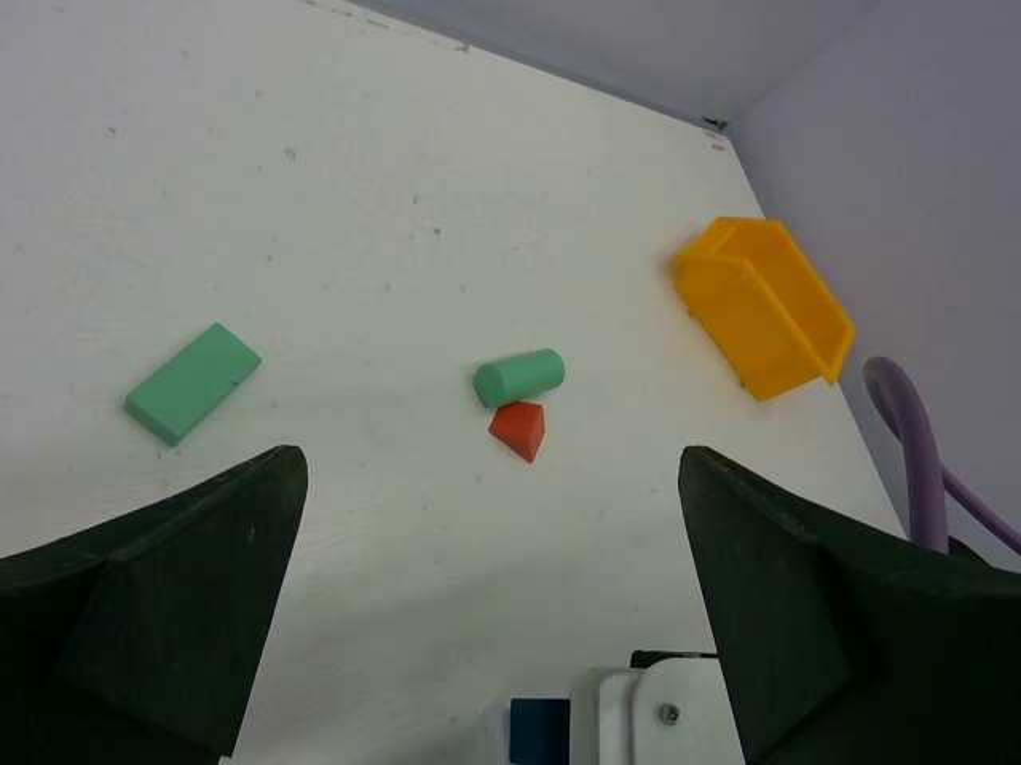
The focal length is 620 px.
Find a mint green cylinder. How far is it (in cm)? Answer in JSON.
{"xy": [504, 381], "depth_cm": 39.7}
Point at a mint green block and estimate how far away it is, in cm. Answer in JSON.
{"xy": [185, 389], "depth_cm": 29.1}
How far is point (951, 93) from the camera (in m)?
0.704
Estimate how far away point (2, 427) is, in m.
0.256
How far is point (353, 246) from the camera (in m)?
0.403
